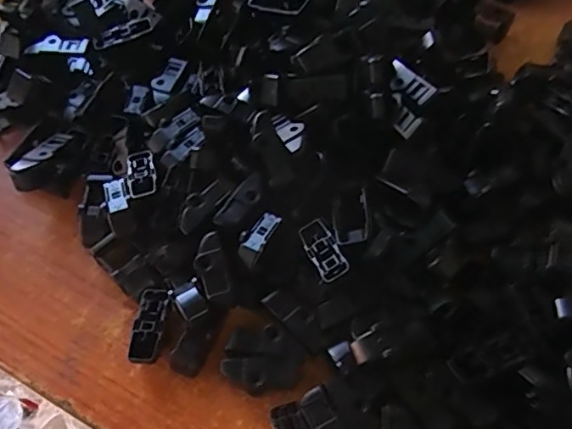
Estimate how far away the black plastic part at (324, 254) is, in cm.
34.3
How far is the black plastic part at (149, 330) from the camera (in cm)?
34.0
